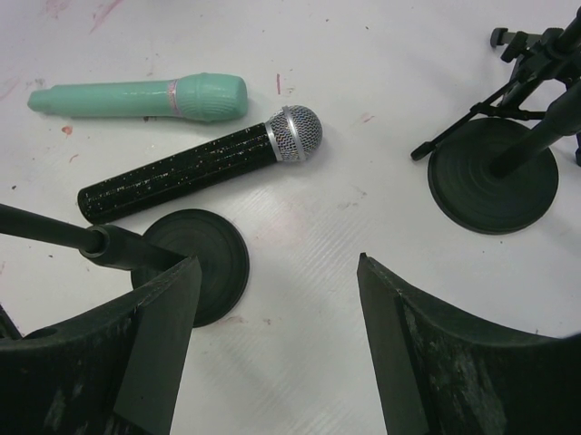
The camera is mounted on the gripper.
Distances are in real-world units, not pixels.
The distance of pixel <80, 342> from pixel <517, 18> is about 18.2 inches.
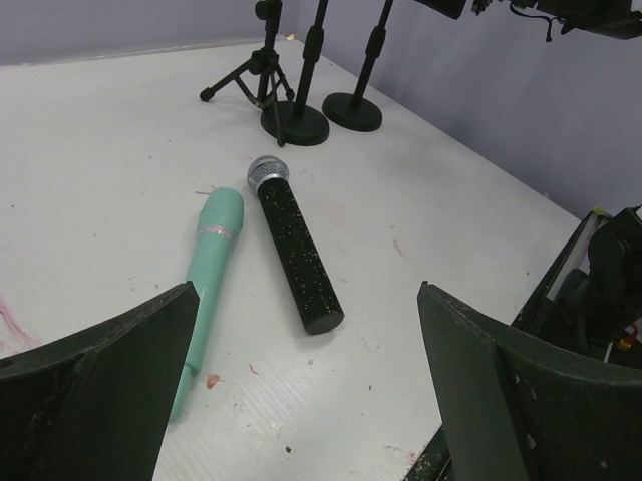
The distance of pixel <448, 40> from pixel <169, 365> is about 30.6 inches.
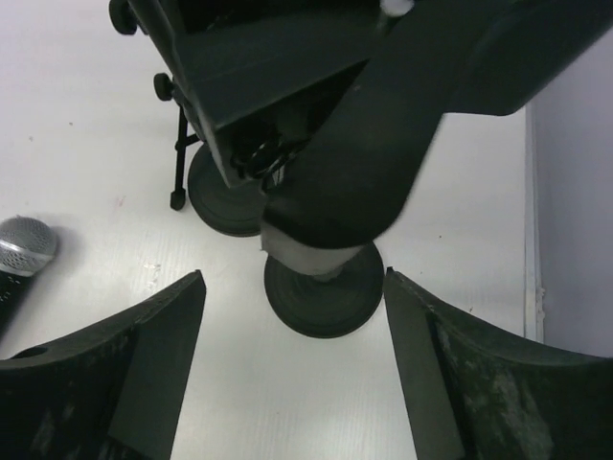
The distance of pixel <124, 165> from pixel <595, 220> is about 17.3 inches.
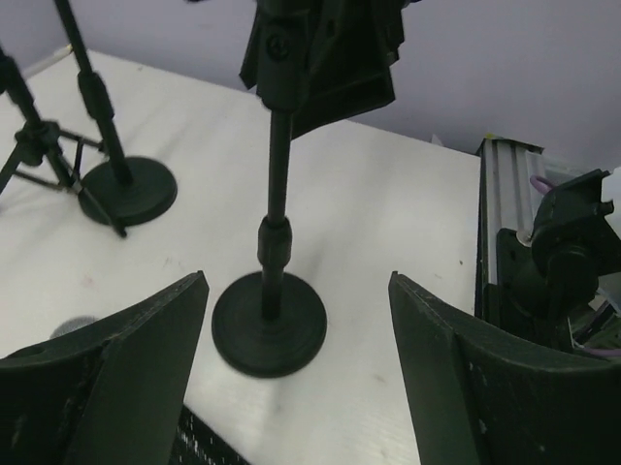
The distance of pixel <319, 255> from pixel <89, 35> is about 24.3 inches.
